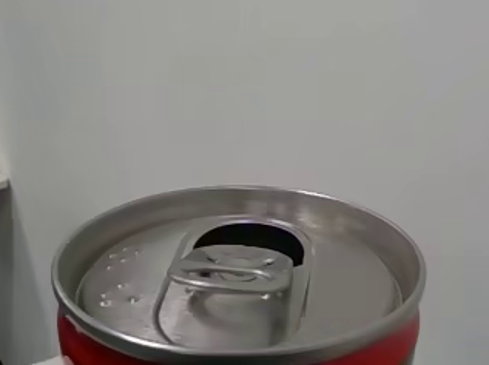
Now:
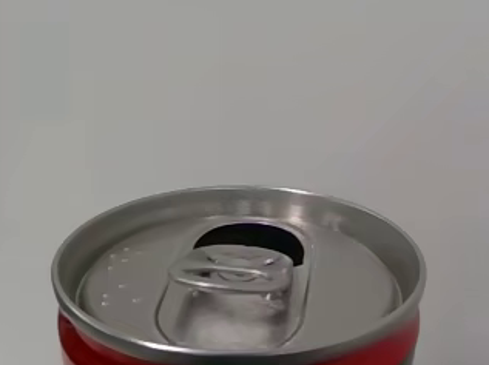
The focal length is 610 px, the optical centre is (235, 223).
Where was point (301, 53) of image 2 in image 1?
[444, 99]
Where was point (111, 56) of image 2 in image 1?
[318, 98]
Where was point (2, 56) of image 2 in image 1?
[233, 95]
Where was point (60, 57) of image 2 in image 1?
[280, 98]
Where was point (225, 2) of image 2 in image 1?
[400, 68]
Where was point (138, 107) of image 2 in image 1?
[333, 130]
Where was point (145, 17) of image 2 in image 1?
[346, 75]
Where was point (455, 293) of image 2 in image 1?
out of view
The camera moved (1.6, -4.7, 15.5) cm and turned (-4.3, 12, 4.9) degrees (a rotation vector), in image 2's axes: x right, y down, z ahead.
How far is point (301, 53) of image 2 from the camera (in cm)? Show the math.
Match in image 1: (444, 99)
Lens distortion: small
With the camera's turn undone = (444, 99) rotated by (4.3, -12, -4.9) degrees = (299, 46)
Parallax in y = 46 - 53 = -7 px, too small to triangulate
Estimated depth ≈ 20.6 cm
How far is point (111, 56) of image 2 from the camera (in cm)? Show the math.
Match in image 1: (318, 98)
Lens distortion: small
With the camera's turn undone = (318, 98) rotated by (4.3, -12, -4.9) degrees = (177, 49)
Parallax in x = 177 - 111 = 66 px
Pixels from centre = 177 - 235 = -58 px
Depth = (focal length * move right - pixels from centre * move ahead) / parallax = (610 * 1.6 - (-58) * 15.5) / 66 = (976 - (-899)) / 66 = 1875 / 66 = 28.4 cm
